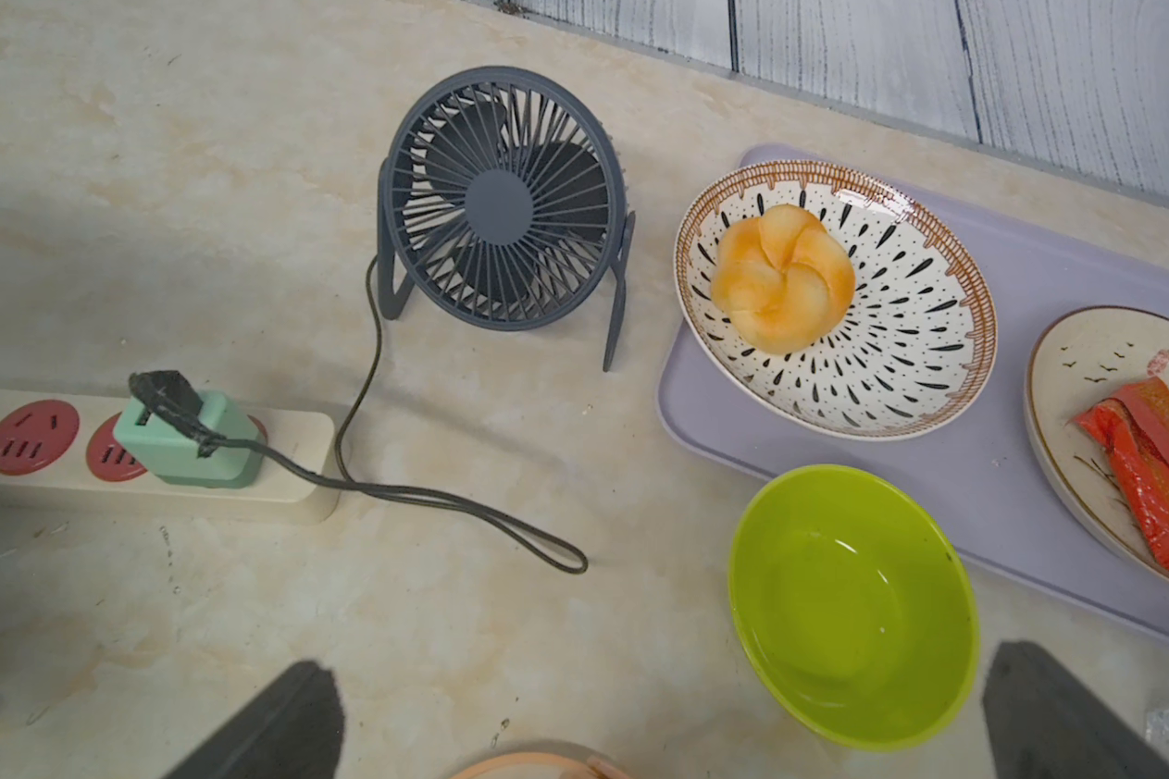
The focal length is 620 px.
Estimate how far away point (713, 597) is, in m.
0.31
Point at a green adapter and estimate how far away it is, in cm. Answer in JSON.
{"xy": [229, 466], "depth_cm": 27.7}
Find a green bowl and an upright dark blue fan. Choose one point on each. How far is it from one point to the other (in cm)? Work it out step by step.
Green bowl: pixel (850, 598), depth ≈ 30.7 cm
Upright dark blue fan: pixel (504, 199), depth ≈ 32.1 cm
Gap across the image ≈ 25.3 cm
Depth gap = 32.1 - 30.7 = 1.4 cm
Total distance = √(gap across the image² + depth gap²) = √(25.3² + 1.4²) = 25.3 cm
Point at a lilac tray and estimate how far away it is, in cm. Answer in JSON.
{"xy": [1003, 492], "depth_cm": 35.5}
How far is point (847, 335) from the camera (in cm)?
38.9
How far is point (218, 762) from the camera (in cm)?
7.4
